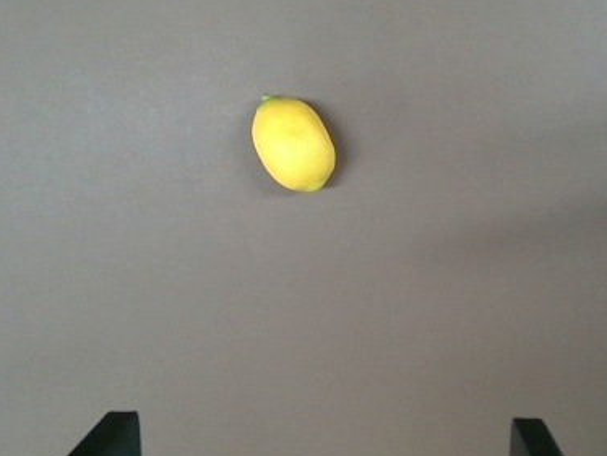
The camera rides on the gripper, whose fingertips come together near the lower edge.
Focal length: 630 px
lateral offset of the lemon from the gripper fingers?
A) 5.3 cm to the right B) 5.3 cm to the left
Answer: B) 5.3 cm to the left
How far forward must the end effector still travel before its fingertips draw level with the lemon?
A) 26.0 cm B) 36.9 cm C) 12.9 cm D) 18.3 cm
Answer: B) 36.9 cm
